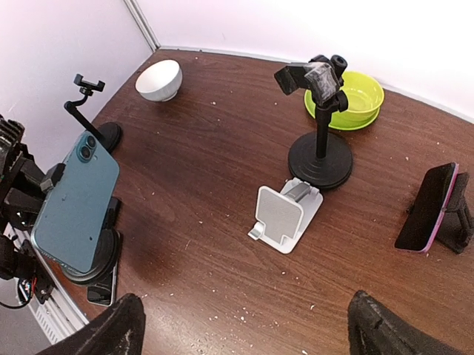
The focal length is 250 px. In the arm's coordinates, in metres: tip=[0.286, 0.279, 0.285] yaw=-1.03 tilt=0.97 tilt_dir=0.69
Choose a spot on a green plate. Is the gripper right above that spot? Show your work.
Green plate: at (339, 123)
Spot straight below the gripper: (286, 309)
Gap right in the image ≈ 0.127 m
Gap up in the image ≈ 0.301 m
Image right, in the arm's axes = (cos(yaw), sin(yaw)) = (cos(-1.03), sin(-1.03)) = (0.515, -0.857)
Image up, in the arm's axes = (-sin(yaw), cos(yaw)) = (0.857, 0.515)
Move = gap right × image right + gap up × image up = 0.127 × (0.515, -0.857) + 0.301 × (0.857, 0.515) = (0.323, 0.046) m
New position = tip + move = (0.286, 0.279) + (0.323, 0.046) = (0.609, 0.325) m
Length of the move = √(0.323² + 0.046²) = 0.326 m
Lined up (within 0.02 m)? 0.326 ≥ 0.02, so no
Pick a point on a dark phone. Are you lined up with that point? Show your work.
Dark phone: at (418, 232)
Spot straight below the gripper: (286, 309)
Gap right in the image ≈ 0.193 m
Gap up in the image ≈ 0.072 m
Image right, in the arm's axes = (cos(yaw), sin(yaw)) = (cos(-1.03), sin(-1.03)) = (0.515, -0.857)
Image up, in the arm's axes = (-sin(yaw), cos(yaw)) = (0.857, 0.515)
Move = gap right × image right + gap up × image up = 0.193 × (0.515, -0.857) + 0.072 × (0.857, 0.515) = (0.161, -0.128) m
New position = tip + move = (0.286, 0.279) + (0.161, -0.128) = (0.447, 0.151) m
Length of the move = √(0.161² + (-0.128)²) = 0.206 m
Lined up (within 0.02 m)? 0.206 ≥ 0.02, so no
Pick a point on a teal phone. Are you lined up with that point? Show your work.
Teal phone: at (68, 225)
Spot straight below the gripper: (286, 309)
Gap right in the image ≈ -0.174 m
Gap up in the image ≈ 0.060 m
Image right, in the arm's axes = (cos(yaw), sin(yaw)) = (cos(-1.03), sin(-1.03)) = (0.515, -0.857)
Image up, in the arm's axes = (-sin(yaw), cos(yaw)) = (0.857, 0.515)
Move = gap right × image right + gap up × image up = -0.174 × (0.515, -0.857) + 0.060 × (0.857, 0.515) = (-0.038, 0.180) m
New position = tip + move = (0.286, 0.279) + (-0.038, 0.180) = (0.248, 0.459) m
Length of the move = √((-0.038)² + 0.180²) = 0.184 m
Lined up (within 0.02 m)? 0.184 ≥ 0.02, so no
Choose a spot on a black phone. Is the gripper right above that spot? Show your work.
Black phone: at (101, 293)
Spot straight below the gripper: (286, 309)
Gap right in the image ≈ -0.333 m
Gap up in the image ≈ 0.010 m
Image right, in the arm's axes = (cos(yaw), sin(yaw)) = (cos(-1.03), sin(-1.03)) = (0.515, -0.857)
Image up, in the arm's axes = (-sin(yaw), cos(yaw)) = (0.857, 0.515)
Move = gap right × image right + gap up × image up = -0.333 × (0.515, -0.857) + 0.010 × (0.857, 0.515) = (-0.163, 0.291) m
New position = tip + move = (0.286, 0.279) + (-0.163, 0.291) = (0.123, 0.570) m
Length of the move = √((-0.163)² + 0.291²) = 0.334 m
Lined up (within 0.02 m)? 0.334 ≥ 0.02, so no
